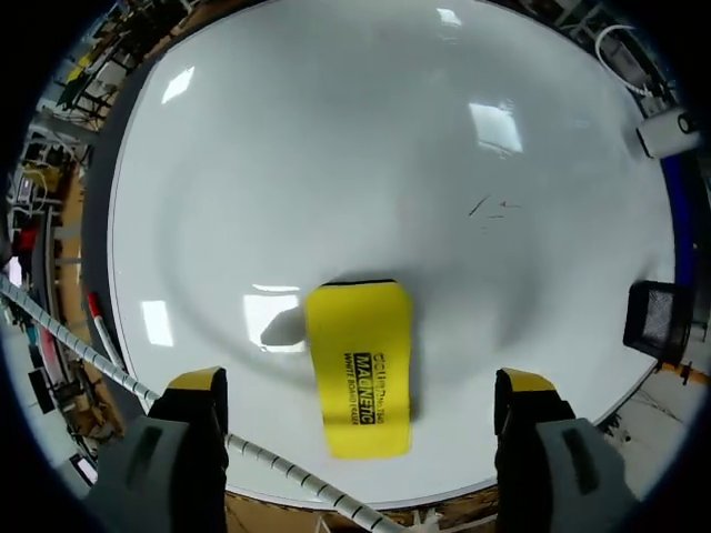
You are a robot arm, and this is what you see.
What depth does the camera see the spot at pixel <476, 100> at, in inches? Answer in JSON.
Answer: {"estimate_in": 4.8}
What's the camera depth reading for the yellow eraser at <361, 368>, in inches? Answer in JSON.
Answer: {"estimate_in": 4.2}
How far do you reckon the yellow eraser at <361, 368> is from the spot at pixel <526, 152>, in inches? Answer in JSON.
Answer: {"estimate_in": 7.0}
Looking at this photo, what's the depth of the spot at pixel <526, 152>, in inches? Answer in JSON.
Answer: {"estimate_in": 4.8}
